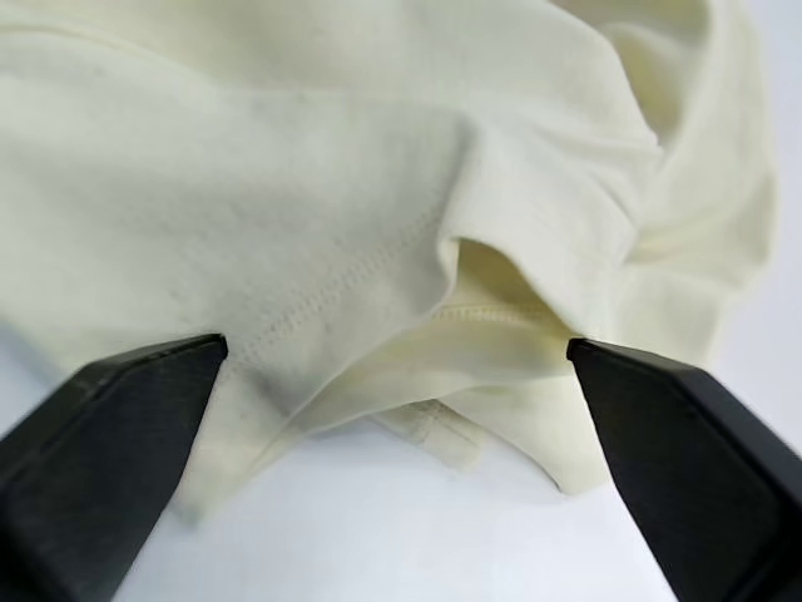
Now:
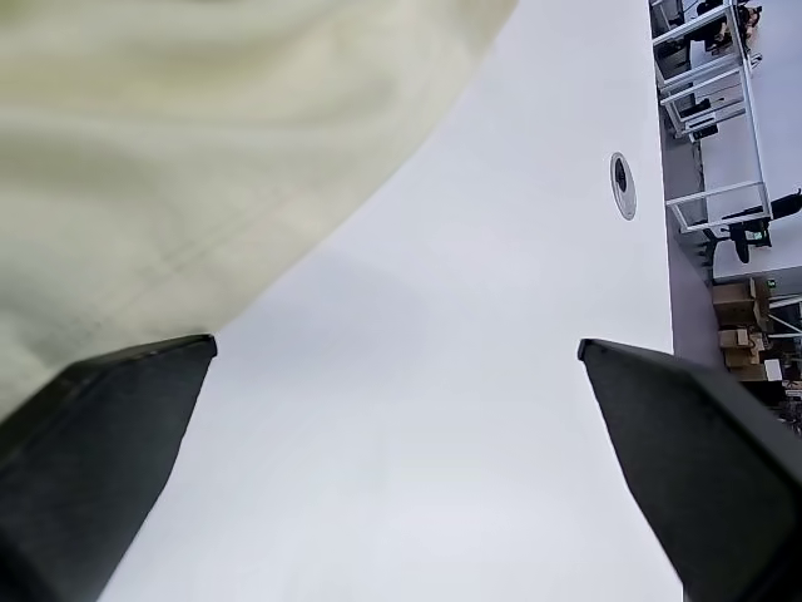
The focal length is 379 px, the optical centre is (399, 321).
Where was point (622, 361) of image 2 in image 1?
on the gripper
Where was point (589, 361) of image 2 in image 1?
on the gripper
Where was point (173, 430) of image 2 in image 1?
on the gripper
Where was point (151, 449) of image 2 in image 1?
on the gripper
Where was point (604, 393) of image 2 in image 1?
on the gripper
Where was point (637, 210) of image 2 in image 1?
out of view
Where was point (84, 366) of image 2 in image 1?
on the gripper
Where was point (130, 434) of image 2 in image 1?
on the gripper
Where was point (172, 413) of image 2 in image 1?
on the gripper
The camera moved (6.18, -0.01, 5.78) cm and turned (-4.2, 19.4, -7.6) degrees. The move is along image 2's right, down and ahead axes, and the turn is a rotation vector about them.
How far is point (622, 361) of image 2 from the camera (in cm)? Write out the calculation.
Same point in image 1: it moves with the camera, so can't triangulate
Estimated depth ≈ 8.4 cm
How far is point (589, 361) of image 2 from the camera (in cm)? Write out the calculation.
Same point in image 1: it moves with the camera, so can't triangulate
Estimated depth ≈ 9.9 cm
